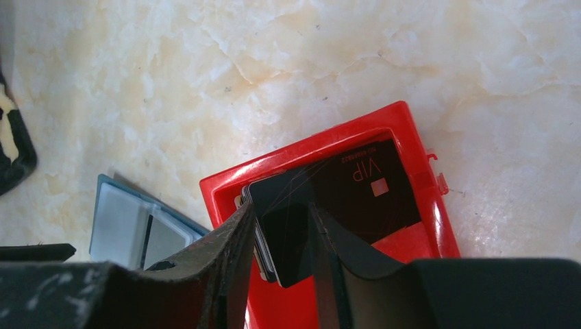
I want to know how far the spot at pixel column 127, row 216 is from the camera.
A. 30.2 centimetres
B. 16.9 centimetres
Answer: A
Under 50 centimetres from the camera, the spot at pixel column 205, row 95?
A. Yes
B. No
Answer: A
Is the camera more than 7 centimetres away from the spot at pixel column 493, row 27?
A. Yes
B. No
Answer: A
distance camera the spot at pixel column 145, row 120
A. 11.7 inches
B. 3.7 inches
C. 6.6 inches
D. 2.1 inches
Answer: A
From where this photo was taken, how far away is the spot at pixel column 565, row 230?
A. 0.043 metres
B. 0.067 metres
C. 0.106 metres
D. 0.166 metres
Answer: D
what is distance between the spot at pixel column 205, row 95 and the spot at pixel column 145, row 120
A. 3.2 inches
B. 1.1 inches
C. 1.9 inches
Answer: A
